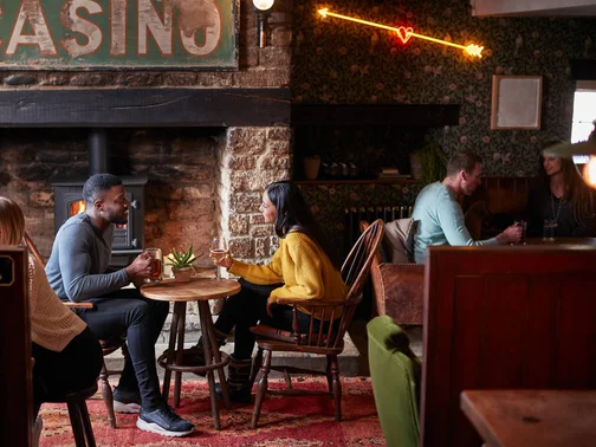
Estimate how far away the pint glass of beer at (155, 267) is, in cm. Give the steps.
Edges: (153, 247), (157, 280)
Physical size ~ 16.1 cm
Size in the image = sqrt((157 - 153)**2 + (280 - 247)**2) = 33 px
Focal length ~ 810 px
Distance from the camera = focal length * physical size / size in the image = 810 * 16.1 / 33 = 395.2 cm
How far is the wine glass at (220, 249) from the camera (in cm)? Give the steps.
Edges: (217, 236), (217, 277)
Physical size ~ 20.7 cm
Size in the image = 277 - 236 = 41 px
Distance from the camera = focal length * physical size / size in the image = 810 * 20.7 / 41 = 409.0 cm
